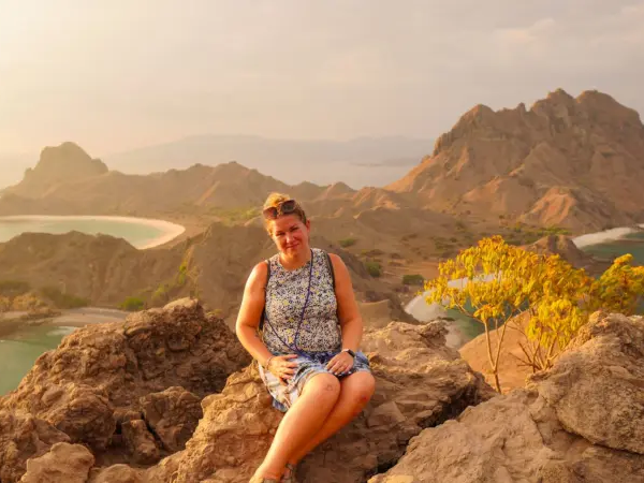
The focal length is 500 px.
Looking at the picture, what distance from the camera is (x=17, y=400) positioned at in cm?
636

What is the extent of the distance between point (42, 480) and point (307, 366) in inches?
90.8

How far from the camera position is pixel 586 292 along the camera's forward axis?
496 inches

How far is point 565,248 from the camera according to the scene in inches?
1985

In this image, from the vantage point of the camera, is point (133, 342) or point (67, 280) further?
point (67, 280)

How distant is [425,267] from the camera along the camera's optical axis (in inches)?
2153

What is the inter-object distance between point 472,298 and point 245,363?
5568 mm

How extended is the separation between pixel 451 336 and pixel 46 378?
87.8ft

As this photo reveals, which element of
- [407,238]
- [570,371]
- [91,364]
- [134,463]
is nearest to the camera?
[570,371]

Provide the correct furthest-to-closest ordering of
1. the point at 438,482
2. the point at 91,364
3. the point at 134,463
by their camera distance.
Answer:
the point at 91,364, the point at 134,463, the point at 438,482

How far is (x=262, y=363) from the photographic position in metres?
3.97

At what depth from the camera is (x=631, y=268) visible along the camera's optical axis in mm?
13151

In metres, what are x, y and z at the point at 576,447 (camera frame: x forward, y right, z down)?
(3.32, 1.68, 1.35)

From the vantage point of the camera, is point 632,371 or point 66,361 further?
point 66,361

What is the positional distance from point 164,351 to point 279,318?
13.3 feet

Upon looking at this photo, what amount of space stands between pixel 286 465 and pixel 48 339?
1042 inches

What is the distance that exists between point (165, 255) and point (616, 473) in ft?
134

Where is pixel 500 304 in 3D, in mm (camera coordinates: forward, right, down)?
(10933, 3876, 1365)

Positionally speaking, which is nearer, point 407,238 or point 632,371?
point 632,371

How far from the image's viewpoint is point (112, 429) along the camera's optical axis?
5467mm

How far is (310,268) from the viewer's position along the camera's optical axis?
4.07 m

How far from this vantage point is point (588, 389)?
346 centimetres

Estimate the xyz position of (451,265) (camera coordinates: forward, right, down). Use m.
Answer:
(11.95, 3.07, 0.58)
